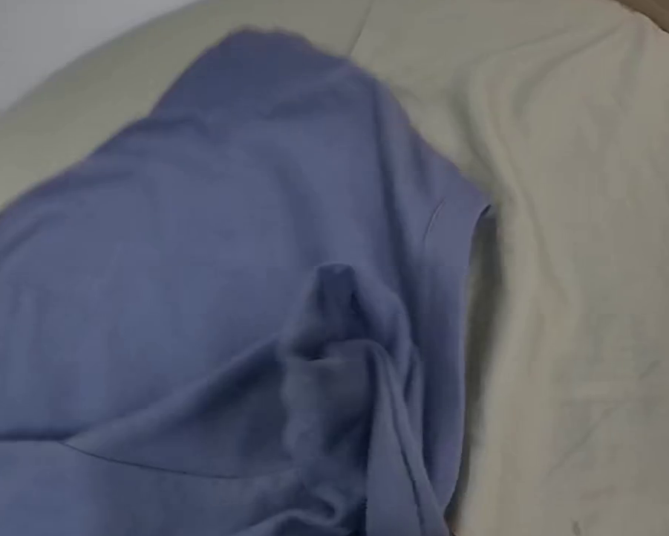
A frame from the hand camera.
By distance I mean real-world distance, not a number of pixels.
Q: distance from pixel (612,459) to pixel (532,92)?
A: about 9.8 inches
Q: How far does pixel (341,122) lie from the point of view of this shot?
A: about 10.3 inches
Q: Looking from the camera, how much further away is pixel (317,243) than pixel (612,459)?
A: about 3.3 inches
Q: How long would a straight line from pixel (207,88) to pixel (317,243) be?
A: about 9.5 inches
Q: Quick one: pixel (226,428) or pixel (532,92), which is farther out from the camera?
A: pixel (532,92)
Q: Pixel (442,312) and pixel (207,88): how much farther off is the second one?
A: about 8.0 inches
